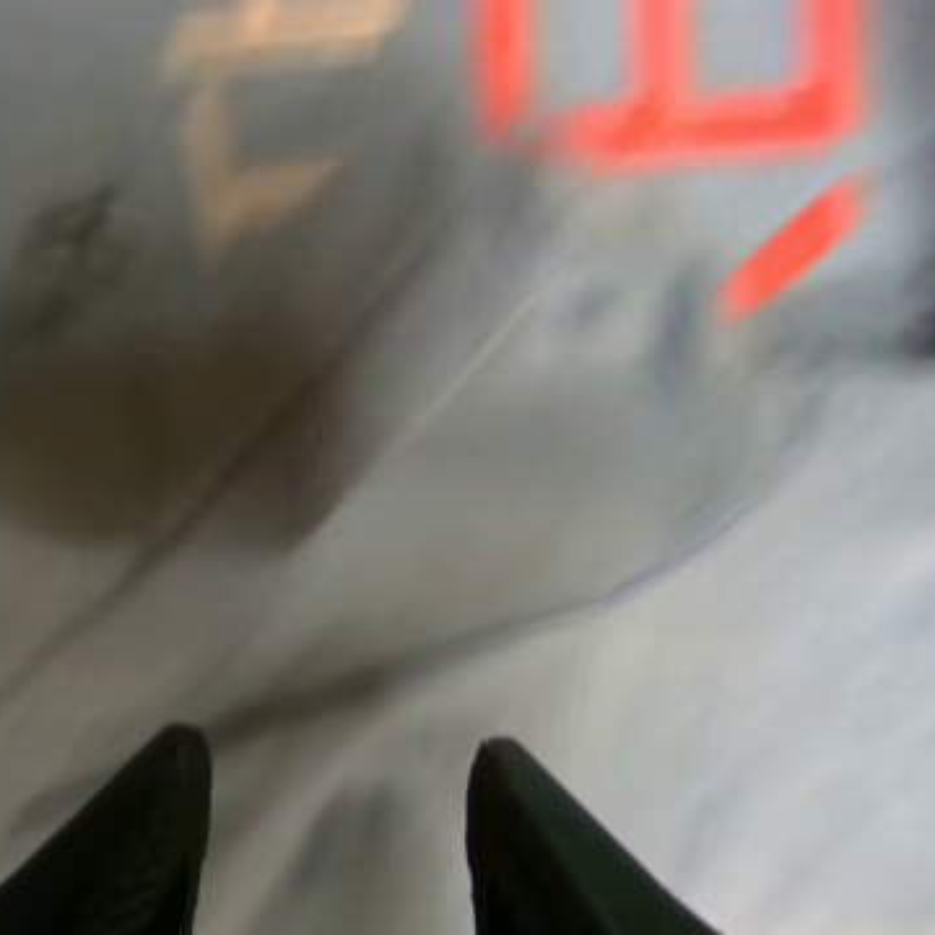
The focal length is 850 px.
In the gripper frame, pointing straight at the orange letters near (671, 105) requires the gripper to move up.
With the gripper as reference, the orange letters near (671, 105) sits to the right.
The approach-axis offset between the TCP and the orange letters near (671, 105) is 0.07 metres.
